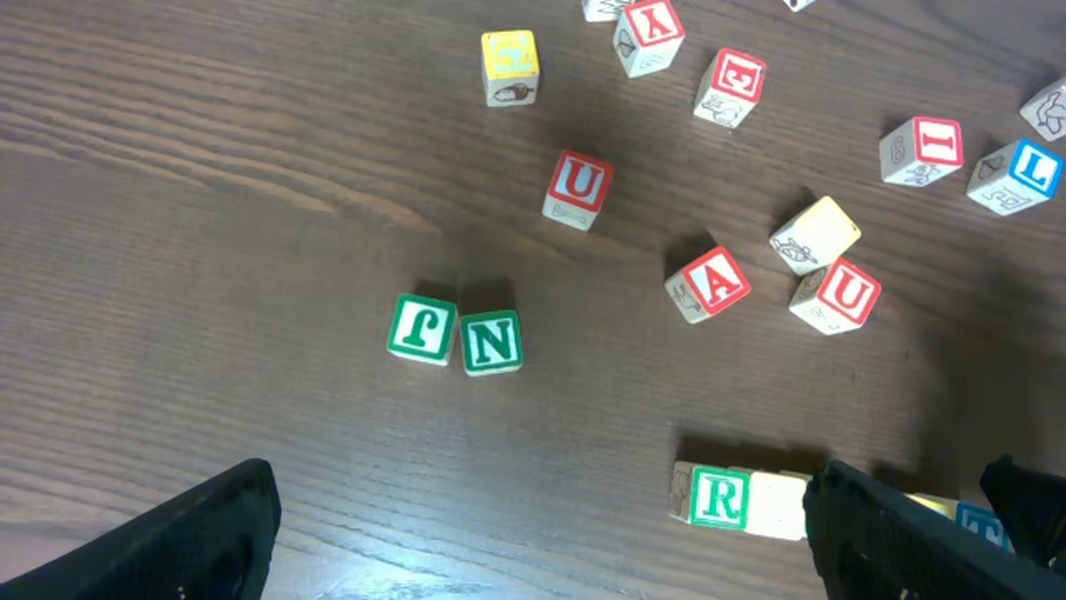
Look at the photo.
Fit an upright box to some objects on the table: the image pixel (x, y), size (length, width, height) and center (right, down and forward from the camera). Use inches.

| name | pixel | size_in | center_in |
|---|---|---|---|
| plain wooden block | [702, 495] | [1.2, 1.1, 1.2] | [3.6, 4.0, 11.1] |
| plain wooden block | [710, 284] | [1.3, 1.2, 1.2] | [3.8, -0.3, 12.0] |
| plain wooden block | [578, 187] | [1.3, 1.2, 1.2] | [1.0, -2.4, 12.2] |
| plain wooden block | [838, 297] | [1.3, 1.3, 1.2] | [6.7, 0.0, 12.2] |
| plain wooden block | [823, 232] | [1.3, 1.3, 1.2] | [6.4, -1.4, 12.4] |
| plain wooden block | [510, 67] | [1.2, 1.2, 1.3] | [-0.5, -5.3, 12.6] |
| plain wooden block | [733, 82] | [1.3, 1.3, 1.2] | [4.7, -5.1, 13.1] |
| plain wooden block | [921, 150] | [1.3, 1.2, 1.2] | [9.5, -3.5, 13.1] |

